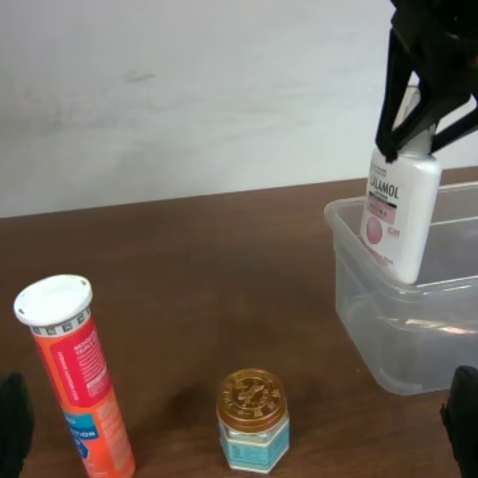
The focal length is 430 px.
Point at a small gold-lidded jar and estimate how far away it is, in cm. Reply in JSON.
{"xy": [251, 393], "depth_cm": 24.6}
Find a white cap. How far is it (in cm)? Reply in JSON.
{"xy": [53, 299], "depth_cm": 19.7}
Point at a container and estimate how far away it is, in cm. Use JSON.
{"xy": [446, 323], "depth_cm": 26.0}
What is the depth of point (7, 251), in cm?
52.0
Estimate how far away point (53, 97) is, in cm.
54.2
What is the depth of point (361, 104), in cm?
59.7
